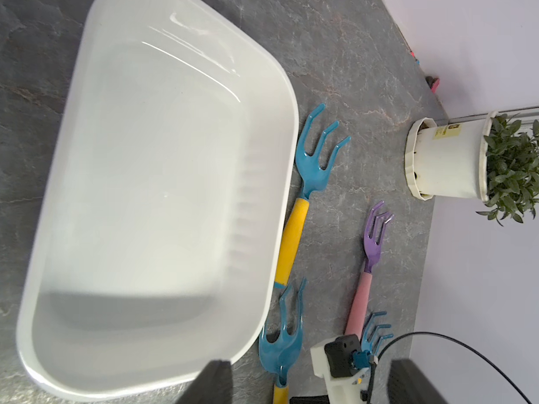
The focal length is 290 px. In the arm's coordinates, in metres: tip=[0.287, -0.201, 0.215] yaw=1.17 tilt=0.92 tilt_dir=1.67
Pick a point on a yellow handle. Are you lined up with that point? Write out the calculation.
Yellow handle: pixel (291, 235)
Going straight down, the gripper lands at: (111, 267)
Error right in the image: about 0.177 m
Error up in the image: about 0.003 m
Image right, in the arm's axes = (cos(yaw), sin(yaw)) = (cos(1.17), sin(1.17)) = (0.390, 0.921)
Image up, in the arm's axes = (-sin(yaw), cos(yaw)) = (-0.921, 0.390)
Move = error right * image right + error up * image up = 0.177 * (0.390, 0.921) + 0.003 * (-0.921, 0.390) = (0.066, 0.164) m
New position = tip + move = (0.287, -0.201) + (0.066, 0.164) = (0.353, -0.037) m
Length of the move = sqrt(0.066^2 + 0.164^2) = 0.177 m
Lined up (within 0.02 m)? 0.177 >= 0.02, so no
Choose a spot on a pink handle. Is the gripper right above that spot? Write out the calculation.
Pink handle: pixel (364, 286)
Going straight down, the gripper lands at: (111, 267)
Error right in the image: about 0.340 m
Error up in the image: about -0.093 m
Image right, in the arm's axes = (cos(yaw), sin(yaw)) = (cos(1.17), sin(1.17)) = (0.390, 0.921)
Image up, in the arm's axes = (-sin(yaw), cos(yaw)) = (-0.921, 0.390)
Move = error right * image right + error up * image up = 0.340 * (0.390, 0.921) + (-0.093) * (-0.921, 0.390) = (0.218, 0.277) m
New position = tip + move = (0.287, -0.201) + (0.218, 0.277) = (0.505, 0.076) m
Length of the move = sqrt(0.218^2 + 0.277^2) = 0.352 m
Lined up (within 0.02 m)? 0.352 >= 0.02, so no
